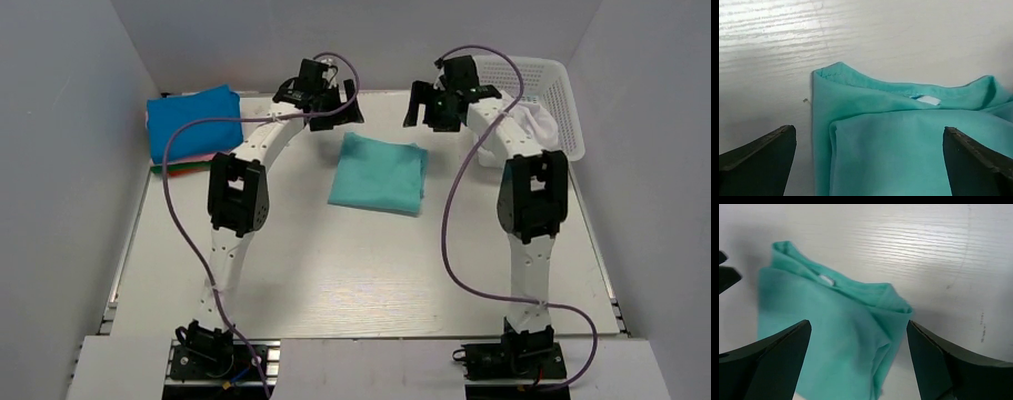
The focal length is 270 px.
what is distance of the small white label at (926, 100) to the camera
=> 25.7cm.
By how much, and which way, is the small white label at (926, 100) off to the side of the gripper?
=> Right 5.2cm.
